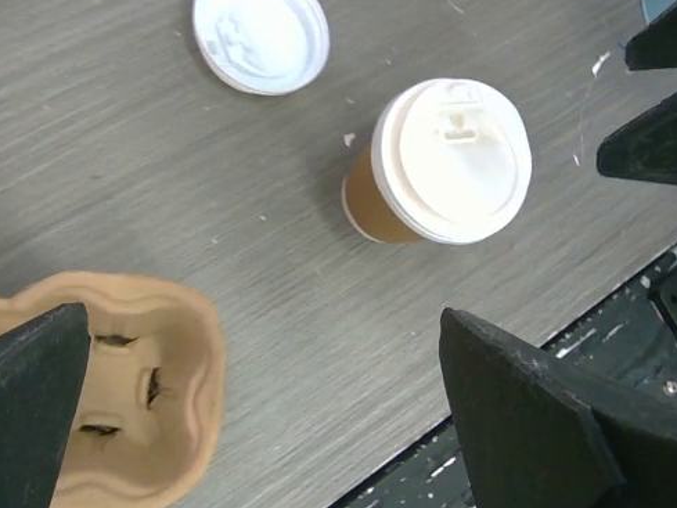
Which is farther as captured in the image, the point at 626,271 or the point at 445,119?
the point at 626,271

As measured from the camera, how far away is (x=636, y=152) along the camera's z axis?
221mm

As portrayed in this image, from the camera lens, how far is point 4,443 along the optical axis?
0.320 ft

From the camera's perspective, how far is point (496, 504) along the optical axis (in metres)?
0.117

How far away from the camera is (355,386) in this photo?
383 mm

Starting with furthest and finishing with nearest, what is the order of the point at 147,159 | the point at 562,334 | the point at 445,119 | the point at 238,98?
1. the point at 562,334
2. the point at 238,98
3. the point at 147,159
4. the point at 445,119

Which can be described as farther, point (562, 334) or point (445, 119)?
point (562, 334)

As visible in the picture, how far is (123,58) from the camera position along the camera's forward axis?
36.1 cm

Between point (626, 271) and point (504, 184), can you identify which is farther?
point (626, 271)

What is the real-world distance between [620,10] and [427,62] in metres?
0.196

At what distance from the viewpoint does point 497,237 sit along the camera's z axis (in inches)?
17.28

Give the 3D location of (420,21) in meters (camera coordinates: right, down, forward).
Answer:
(0.059, -0.171, 0.445)

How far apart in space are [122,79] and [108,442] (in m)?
0.216

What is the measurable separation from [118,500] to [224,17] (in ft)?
0.954

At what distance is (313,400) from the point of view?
1.221 ft

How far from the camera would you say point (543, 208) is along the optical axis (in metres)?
0.457

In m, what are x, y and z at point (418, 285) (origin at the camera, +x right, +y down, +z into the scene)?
(0.053, 0.021, 0.411)

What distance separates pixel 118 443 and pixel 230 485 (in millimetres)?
86

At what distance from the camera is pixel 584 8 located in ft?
1.651

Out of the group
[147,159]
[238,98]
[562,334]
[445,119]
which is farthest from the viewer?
[562,334]

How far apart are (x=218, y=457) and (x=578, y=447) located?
29.4 centimetres

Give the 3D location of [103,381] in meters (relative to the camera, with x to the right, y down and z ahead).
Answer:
(-0.120, 0.065, 0.294)

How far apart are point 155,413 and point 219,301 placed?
0.083m
